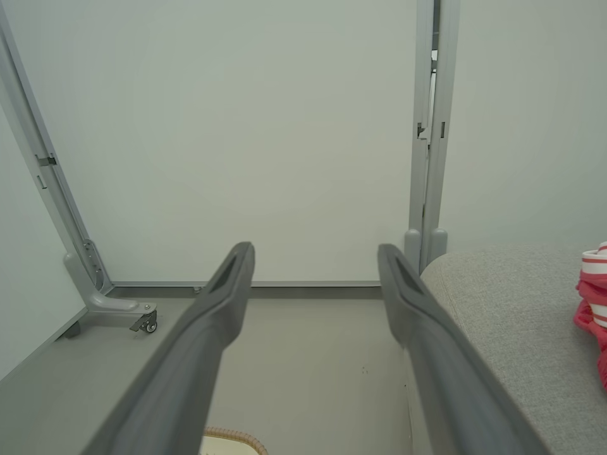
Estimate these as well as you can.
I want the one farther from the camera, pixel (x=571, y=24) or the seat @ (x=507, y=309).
Pixel (x=571, y=24).
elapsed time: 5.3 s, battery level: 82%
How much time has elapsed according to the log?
The elapsed time is 5.3 s.
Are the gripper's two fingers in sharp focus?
No, the gripper's fingers look blurry, especially toward the bottom of the photo.
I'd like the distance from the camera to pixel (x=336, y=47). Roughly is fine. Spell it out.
Sixty-five centimetres.
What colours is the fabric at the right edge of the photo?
Red and white
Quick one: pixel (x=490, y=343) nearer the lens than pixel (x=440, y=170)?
Yes.
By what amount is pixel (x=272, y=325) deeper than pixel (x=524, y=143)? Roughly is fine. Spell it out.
Nineteen centimetres.
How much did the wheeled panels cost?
I can't tell what the panels cost from a photo.
